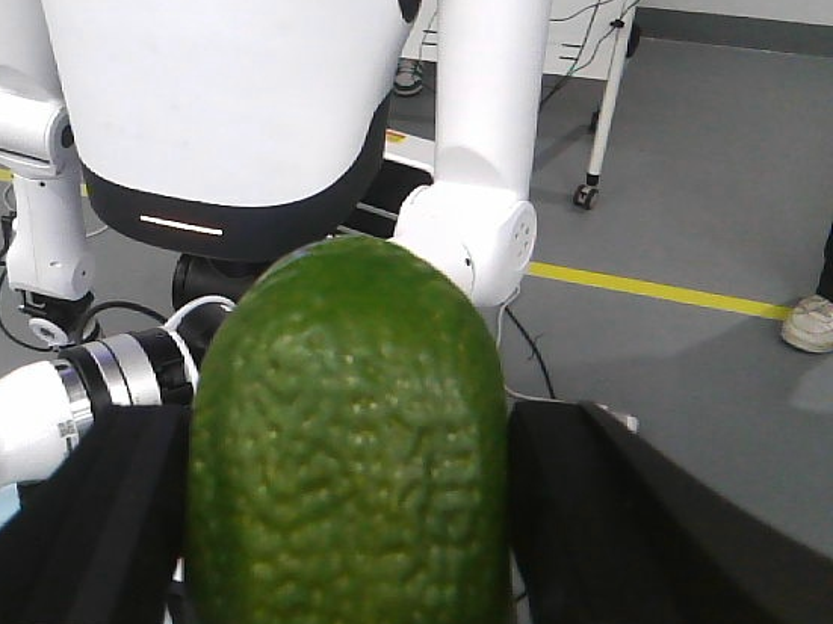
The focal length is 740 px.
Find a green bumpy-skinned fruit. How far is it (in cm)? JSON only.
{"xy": [346, 458], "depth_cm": 9.5}
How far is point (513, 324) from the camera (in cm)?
179.2
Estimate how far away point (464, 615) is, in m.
0.095
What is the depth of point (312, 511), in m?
0.094
